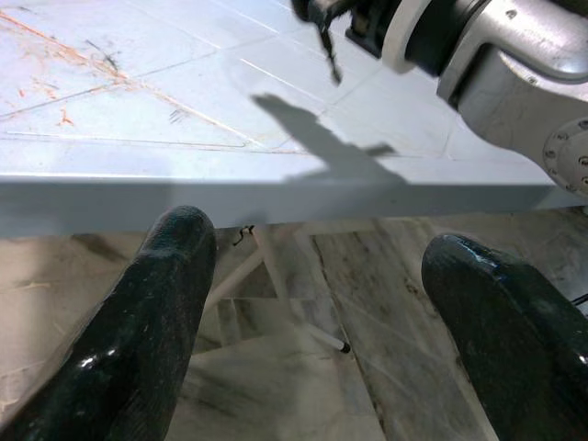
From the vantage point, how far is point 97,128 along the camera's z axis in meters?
0.217

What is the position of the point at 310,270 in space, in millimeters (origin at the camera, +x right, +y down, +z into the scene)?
(41, 149, 1124)

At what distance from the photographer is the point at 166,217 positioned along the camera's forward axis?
0.092 m

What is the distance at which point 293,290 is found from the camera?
3.465ft

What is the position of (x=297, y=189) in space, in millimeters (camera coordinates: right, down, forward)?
(0, -21, 245)

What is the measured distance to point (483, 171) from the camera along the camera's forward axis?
34.8cm

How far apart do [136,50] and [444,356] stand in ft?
3.614

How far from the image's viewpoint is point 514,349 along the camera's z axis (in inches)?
2.65

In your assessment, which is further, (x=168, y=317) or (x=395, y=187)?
(x=395, y=187)

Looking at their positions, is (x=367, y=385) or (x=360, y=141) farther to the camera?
(x=367, y=385)

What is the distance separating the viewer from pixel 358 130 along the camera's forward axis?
1.061ft

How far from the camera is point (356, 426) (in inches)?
34.34

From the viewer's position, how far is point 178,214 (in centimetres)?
9.3

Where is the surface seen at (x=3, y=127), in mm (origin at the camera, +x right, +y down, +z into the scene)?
(-154, -49, 194)

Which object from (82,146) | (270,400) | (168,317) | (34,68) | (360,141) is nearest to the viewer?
(168,317)

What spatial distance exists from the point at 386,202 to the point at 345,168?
47 mm

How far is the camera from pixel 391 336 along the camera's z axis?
1061 millimetres

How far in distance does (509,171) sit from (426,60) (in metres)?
0.226

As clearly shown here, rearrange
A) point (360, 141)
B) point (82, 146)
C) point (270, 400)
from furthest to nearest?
point (270, 400), point (360, 141), point (82, 146)

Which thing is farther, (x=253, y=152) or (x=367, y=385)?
(x=367, y=385)

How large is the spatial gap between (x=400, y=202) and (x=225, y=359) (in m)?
0.711

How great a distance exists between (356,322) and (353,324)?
0.016 meters

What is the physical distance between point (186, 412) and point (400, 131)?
29.60 inches
